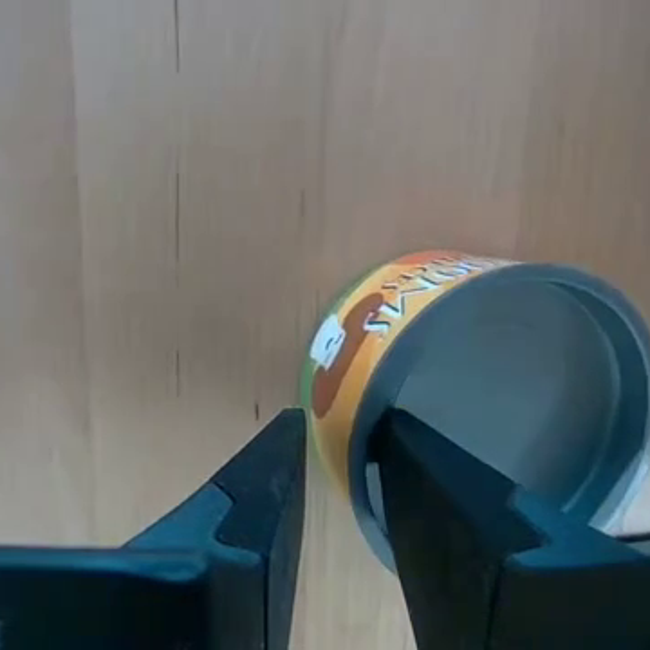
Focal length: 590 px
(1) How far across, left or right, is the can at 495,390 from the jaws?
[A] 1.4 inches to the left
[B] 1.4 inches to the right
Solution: [B] 1.4 inches to the right
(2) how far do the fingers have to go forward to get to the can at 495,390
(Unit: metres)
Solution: 0.016 metres
